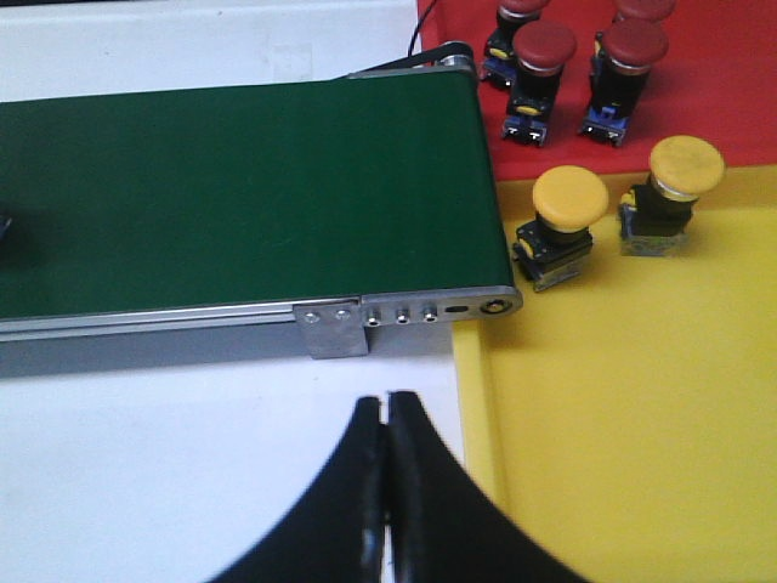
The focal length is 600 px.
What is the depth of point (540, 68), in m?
0.363
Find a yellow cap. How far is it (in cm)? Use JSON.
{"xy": [567, 194], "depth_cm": 30.6}
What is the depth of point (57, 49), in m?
0.491
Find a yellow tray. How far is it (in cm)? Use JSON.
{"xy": [619, 401], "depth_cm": 33.0}
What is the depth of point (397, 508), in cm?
9.0
